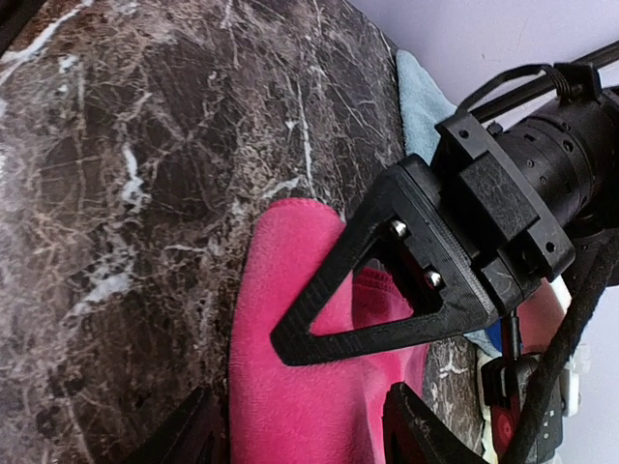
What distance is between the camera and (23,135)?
0.320ft

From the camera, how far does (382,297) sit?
6.30 inches

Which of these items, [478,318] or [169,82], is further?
[169,82]

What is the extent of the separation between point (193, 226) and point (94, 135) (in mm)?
62

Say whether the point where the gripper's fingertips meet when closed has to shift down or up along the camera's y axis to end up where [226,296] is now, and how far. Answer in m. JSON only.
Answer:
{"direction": "up", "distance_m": 0.023}

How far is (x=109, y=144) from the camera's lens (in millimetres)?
125

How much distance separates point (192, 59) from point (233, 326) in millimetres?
151

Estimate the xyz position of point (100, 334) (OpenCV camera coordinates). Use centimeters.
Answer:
(-7.4, 3.7, 10.3)

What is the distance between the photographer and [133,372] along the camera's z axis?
107mm

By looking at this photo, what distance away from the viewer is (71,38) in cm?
11.9

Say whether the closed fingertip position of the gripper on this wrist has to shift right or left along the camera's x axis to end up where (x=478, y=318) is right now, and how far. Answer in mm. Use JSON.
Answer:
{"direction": "right", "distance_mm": 56}

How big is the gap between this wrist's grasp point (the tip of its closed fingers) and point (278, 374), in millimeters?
22

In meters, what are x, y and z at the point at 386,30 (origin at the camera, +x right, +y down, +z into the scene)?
(0.148, -0.349, 0.485)

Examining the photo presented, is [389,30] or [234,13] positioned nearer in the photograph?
[234,13]

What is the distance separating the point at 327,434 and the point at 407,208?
84mm

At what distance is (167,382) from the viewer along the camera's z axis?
11.4 centimetres

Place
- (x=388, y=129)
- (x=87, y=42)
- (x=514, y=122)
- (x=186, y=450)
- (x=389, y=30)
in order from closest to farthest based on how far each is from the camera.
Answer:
1. (x=186, y=450)
2. (x=87, y=42)
3. (x=388, y=129)
4. (x=389, y=30)
5. (x=514, y=122)

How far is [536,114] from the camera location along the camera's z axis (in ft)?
0.42

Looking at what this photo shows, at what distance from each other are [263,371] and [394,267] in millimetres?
70

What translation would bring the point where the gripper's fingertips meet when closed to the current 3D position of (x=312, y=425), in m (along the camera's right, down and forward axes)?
(0.004, 0.016, 0.010)

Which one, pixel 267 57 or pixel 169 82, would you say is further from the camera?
pixel 267 57

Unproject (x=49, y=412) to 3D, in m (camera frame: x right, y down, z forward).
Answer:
(-0.087, 0.062, 0.080)

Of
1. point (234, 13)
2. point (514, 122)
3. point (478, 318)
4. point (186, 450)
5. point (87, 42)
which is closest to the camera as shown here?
point (186, 450)

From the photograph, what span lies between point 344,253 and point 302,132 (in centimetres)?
12.8

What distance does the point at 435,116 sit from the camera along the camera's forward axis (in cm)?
34.4

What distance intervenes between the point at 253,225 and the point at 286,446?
10.5cm

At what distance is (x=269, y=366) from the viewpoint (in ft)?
0.38
